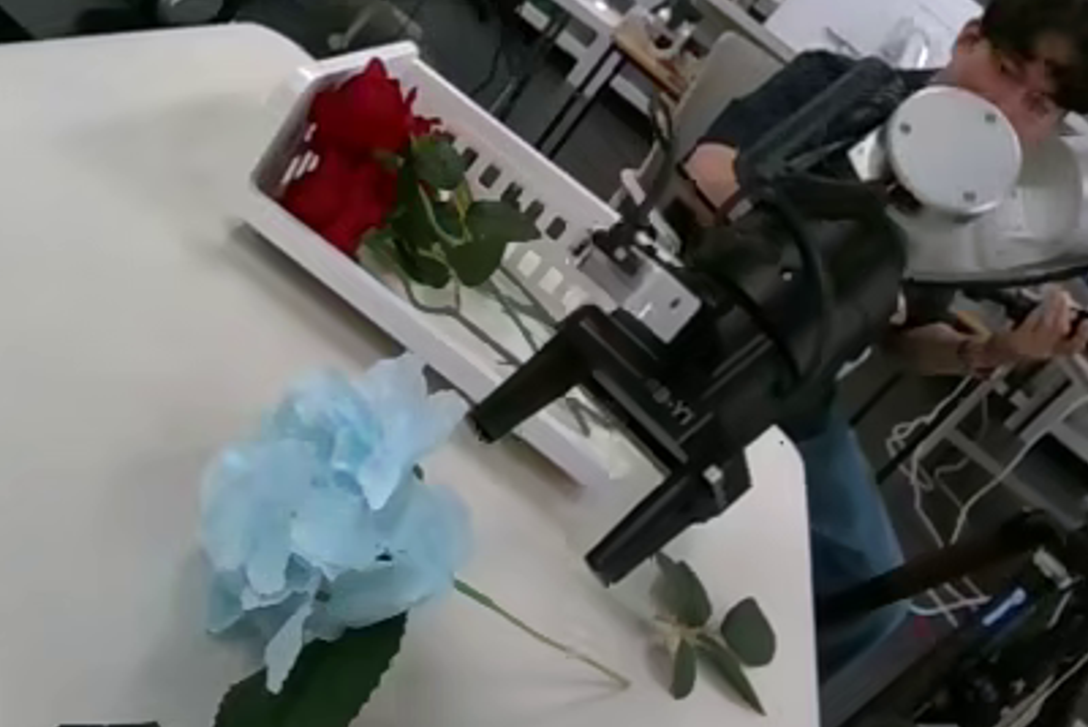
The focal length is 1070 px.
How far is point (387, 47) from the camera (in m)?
0.90
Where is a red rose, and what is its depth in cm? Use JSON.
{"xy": [344, 202], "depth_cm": 74.1}
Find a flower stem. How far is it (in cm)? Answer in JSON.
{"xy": [488, 600], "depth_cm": 59.0}
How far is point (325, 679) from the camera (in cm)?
42.5
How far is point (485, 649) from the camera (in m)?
0.56
